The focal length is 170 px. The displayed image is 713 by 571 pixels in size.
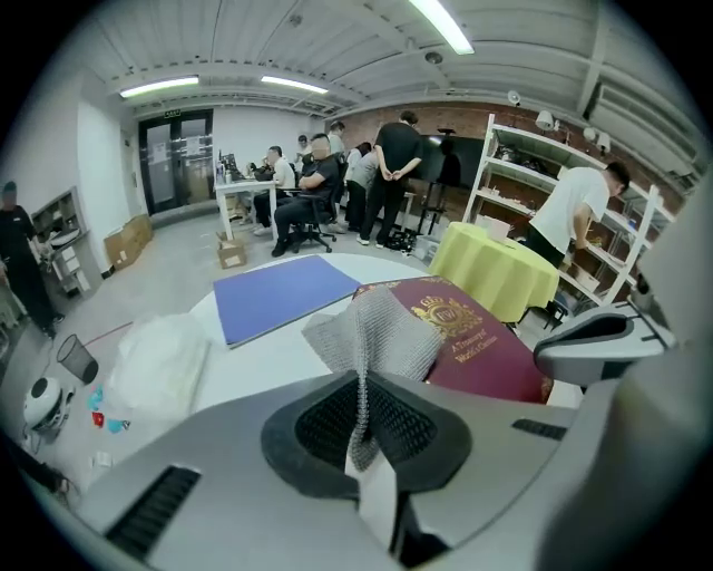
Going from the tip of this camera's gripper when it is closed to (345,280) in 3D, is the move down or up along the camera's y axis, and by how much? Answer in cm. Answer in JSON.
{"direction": "up", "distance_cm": 6.8}

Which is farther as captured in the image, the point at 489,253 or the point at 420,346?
the point at 489,253

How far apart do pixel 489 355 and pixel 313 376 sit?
18.0 cm

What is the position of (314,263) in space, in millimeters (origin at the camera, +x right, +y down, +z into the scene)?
(-90, -51, 332)

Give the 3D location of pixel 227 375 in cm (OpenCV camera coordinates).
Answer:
(-13.0, 8.5, 13.0)

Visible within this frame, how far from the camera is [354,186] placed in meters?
2.284

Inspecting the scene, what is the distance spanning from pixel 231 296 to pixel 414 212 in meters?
3.113

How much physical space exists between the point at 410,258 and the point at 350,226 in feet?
3.792

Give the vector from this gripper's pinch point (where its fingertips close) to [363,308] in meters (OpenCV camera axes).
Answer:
(-0.005, -0.038, 0.026)

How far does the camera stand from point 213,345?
0.150m

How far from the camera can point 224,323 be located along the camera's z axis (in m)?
0.175

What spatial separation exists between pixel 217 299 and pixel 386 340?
242 millimetres

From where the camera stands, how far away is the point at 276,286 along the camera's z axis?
0.836ft

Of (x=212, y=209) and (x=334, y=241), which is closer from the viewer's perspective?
(x=334, y=241)

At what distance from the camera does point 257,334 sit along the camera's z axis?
17.6cm

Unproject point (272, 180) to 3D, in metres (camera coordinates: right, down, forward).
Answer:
(-0.873, -1.093, 1.406)

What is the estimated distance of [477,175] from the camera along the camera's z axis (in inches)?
58.63

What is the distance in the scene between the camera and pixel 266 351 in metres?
0.162

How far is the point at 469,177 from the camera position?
5.578ft

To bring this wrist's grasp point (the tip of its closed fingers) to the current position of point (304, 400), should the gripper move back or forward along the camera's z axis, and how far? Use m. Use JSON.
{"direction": "back", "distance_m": 0.042}

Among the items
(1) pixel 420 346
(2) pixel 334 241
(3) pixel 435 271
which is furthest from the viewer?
(2) pixel 334 241

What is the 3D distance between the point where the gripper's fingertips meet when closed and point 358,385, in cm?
1.7

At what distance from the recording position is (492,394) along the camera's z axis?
0.353 ft

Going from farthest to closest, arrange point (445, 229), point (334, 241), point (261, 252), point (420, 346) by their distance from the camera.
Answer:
point (445, 229), point (334, 241), point (261, 252), point (420, 346)

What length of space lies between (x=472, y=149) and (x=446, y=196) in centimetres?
82.5

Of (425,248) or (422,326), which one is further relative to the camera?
(425,248)

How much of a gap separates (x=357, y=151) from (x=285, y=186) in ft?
4.454
